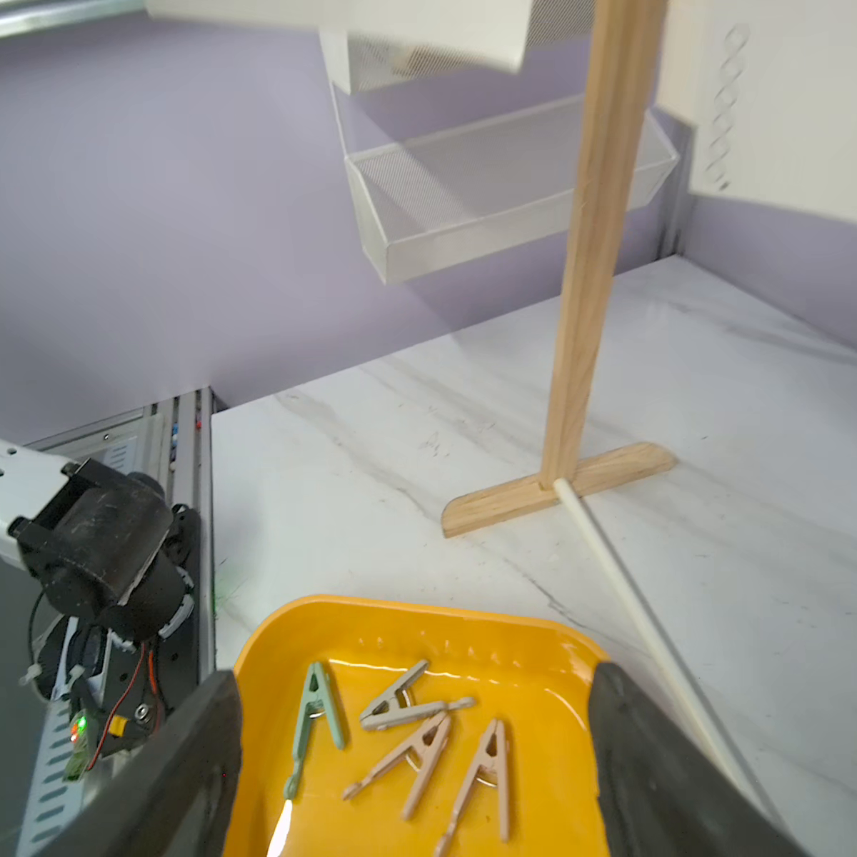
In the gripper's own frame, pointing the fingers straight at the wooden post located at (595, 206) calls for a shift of 10.1 cm to the right and 6.7 cm up.
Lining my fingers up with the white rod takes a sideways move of 18.1 cm to the right.
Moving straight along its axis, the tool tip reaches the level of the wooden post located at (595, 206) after 22.4 cm.
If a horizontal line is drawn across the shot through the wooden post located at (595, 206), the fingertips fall below it.
